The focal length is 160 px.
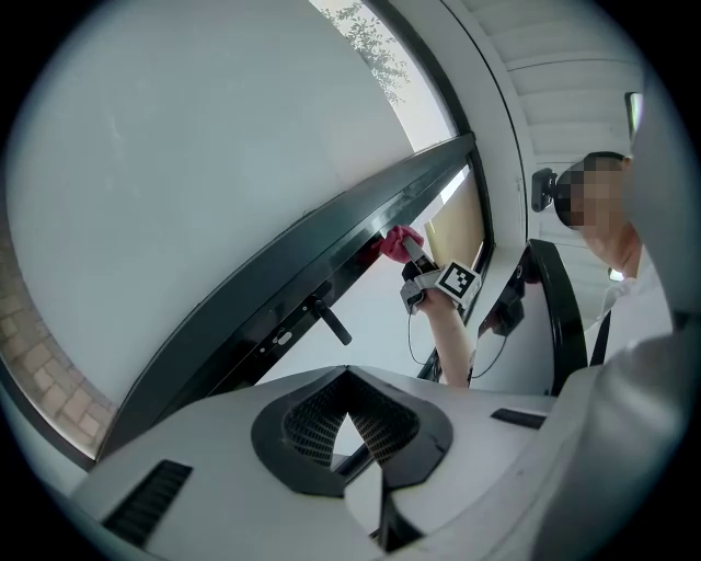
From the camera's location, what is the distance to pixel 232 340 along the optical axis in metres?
0.208

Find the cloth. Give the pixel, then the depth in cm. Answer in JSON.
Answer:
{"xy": [395, 241], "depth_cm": 37.9}

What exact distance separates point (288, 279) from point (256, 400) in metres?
0.205

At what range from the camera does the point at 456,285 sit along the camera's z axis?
28.3cm

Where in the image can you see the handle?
[337, 329]

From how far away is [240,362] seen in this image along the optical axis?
0.225 m

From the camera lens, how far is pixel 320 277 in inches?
11.36

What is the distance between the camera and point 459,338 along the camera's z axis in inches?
11.68

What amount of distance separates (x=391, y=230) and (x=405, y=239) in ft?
0.133

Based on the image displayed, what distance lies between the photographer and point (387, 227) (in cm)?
38.2

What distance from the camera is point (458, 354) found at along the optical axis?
293 millimetres

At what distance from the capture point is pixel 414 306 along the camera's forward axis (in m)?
0.341

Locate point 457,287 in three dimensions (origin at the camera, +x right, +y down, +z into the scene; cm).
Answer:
(20.1, 2.1, 28.1)

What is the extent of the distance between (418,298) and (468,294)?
9.9cm

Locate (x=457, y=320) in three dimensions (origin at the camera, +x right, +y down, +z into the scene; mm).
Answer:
(220, 91, 303)
